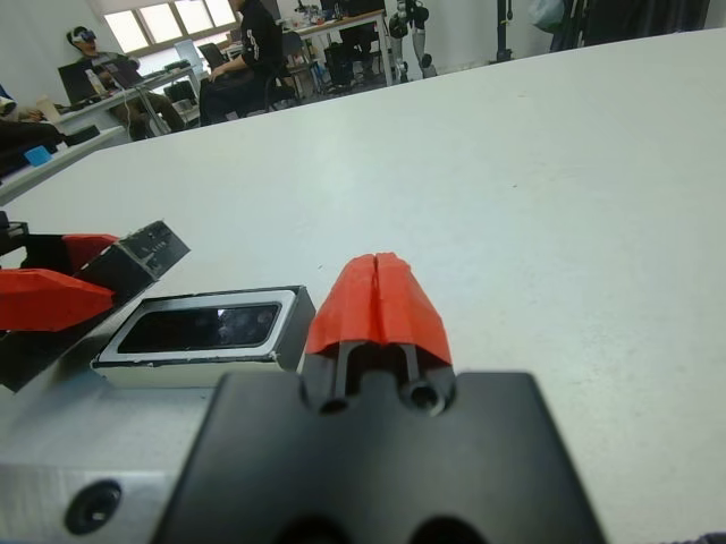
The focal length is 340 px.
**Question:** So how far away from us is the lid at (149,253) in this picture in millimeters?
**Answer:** Roughly 184 mm.

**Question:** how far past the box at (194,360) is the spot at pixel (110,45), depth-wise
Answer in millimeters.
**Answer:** Roughly 2902 mm.

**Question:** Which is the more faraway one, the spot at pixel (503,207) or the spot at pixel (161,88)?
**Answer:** The spot at pixel (161,88).

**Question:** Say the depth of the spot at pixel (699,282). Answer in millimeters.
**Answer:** Roughly 147 mm.

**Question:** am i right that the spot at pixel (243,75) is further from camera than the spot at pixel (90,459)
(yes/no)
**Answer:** Yes.

